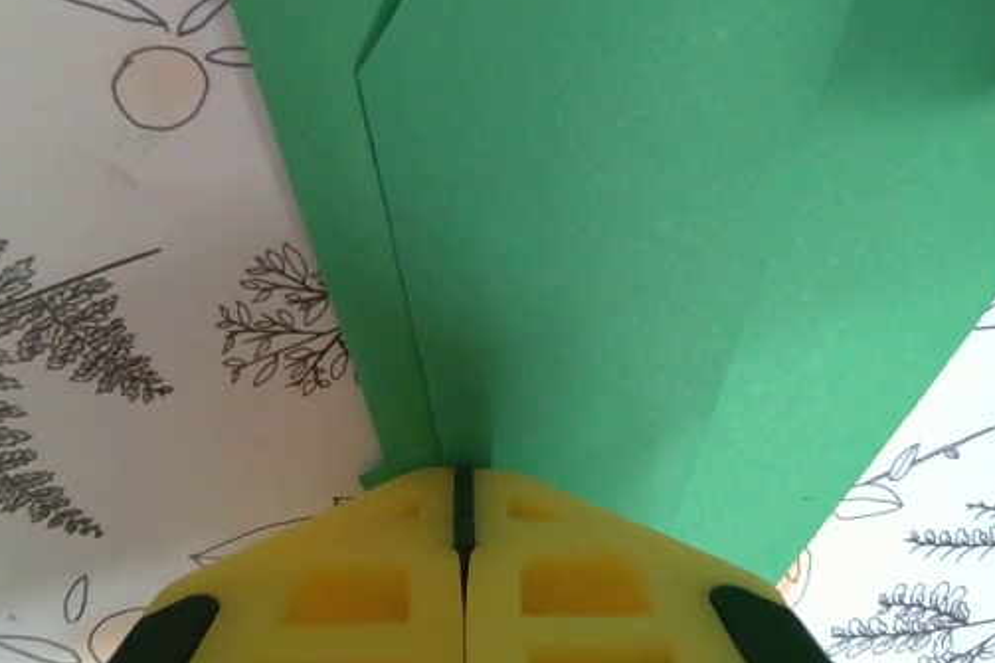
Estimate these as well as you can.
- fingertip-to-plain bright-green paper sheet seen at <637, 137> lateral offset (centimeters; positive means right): +2
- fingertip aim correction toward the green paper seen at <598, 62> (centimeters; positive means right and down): +1, -5
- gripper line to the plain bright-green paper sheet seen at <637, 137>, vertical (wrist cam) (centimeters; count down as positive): -5
